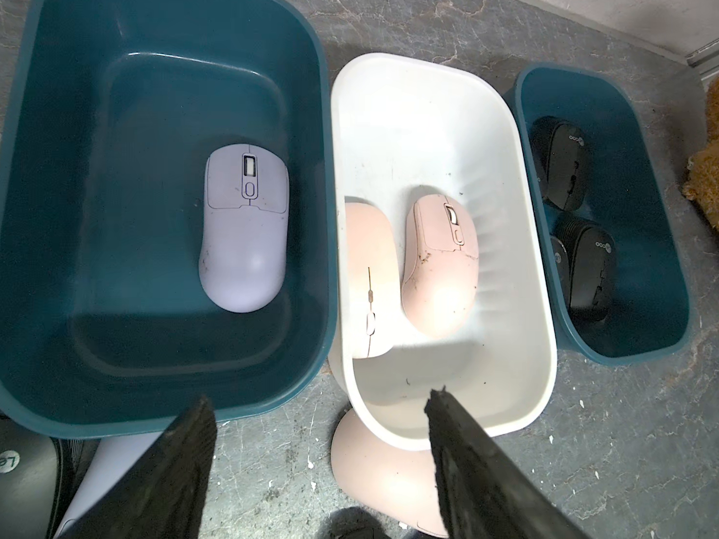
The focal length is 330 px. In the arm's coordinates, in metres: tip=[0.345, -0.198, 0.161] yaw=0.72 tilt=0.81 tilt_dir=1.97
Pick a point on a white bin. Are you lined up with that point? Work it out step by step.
White bin: pixel (528, 349)
Going straight down, the gripper lands at: (271, 381)
Gap right in the picture ≈ 0.190 m
Gap up in the picture ≈ 0.014 m
Picture right, in the arm's axes = (cos(yaw), sin(yaw)) = (cos(0.72), sin(0.72)) = (0.752, 0.659)
Picture up, in the arm's axes = (-sin(yaw), cos(yaw)) = (-0.659, 0.752)
Move = gap right × picture right + gap up × picture up = 0.190 × (0.752, 0.659) + 0.014 × (-0.659, 0.752) = (0.134, 0.136) m
Goal = tip + move = (0.345, -0.198) + (0.134, 0.136) = (0.479, -0.062) m
Length of the move = √(0.134² + 0.136²) = 0.191 m
Lined up (within 0.02 m)? 0.191 ≥ 0.02, so no
